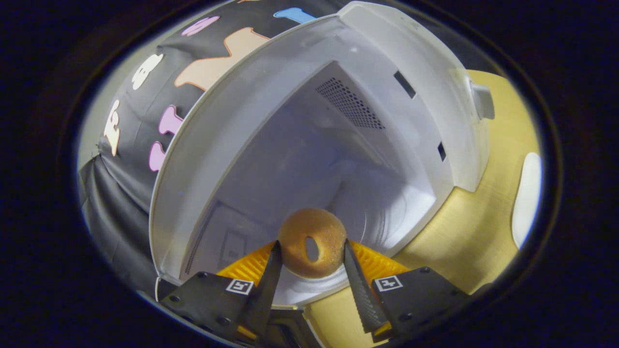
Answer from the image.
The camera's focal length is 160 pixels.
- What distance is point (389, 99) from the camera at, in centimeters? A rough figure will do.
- The distance from the camera to point (389, 99) is 8 centimeters.
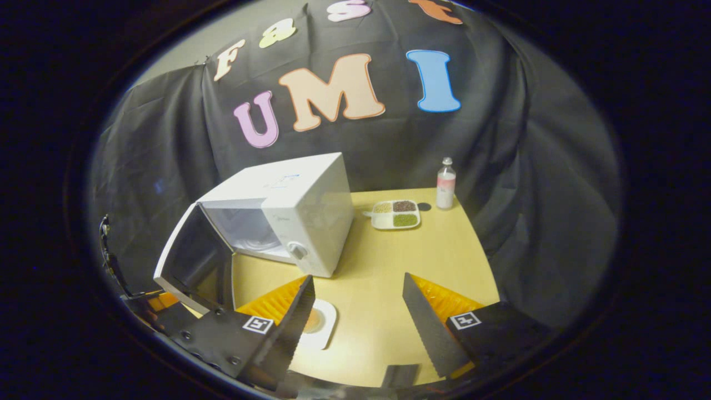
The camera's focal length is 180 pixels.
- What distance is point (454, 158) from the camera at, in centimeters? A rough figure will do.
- The distance from the camera to point (454, 158) is 58 centimeters.
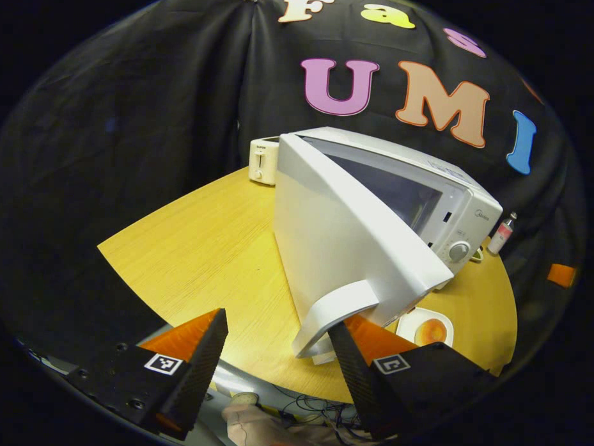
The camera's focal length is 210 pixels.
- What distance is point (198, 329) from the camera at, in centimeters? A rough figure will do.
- The distance from the camera to point (198, 329) is 10 centimeters.
